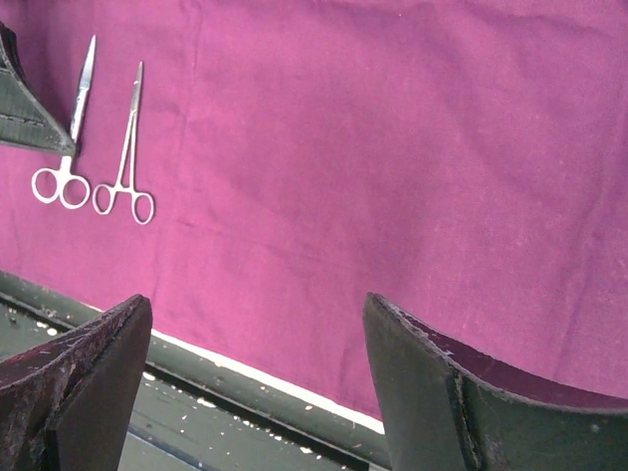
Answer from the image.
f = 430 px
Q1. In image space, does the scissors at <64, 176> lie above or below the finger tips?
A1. above

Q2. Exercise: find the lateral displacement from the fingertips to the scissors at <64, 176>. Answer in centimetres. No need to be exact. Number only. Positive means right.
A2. -19

